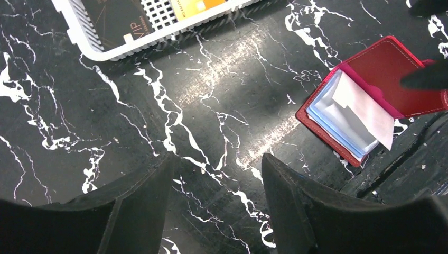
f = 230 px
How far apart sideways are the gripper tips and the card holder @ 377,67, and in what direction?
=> Right 18 cm
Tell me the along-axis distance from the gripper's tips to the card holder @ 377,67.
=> Approximately 13 cm
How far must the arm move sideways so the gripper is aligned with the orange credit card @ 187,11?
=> Left 3 cm
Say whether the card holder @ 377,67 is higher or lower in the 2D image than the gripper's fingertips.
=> Higher
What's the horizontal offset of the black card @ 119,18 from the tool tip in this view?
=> Left 11 cm
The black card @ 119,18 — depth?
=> Approximately 25 cm
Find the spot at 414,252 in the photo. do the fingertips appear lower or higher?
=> Higher
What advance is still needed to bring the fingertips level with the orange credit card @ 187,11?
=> Approximately 18 cm
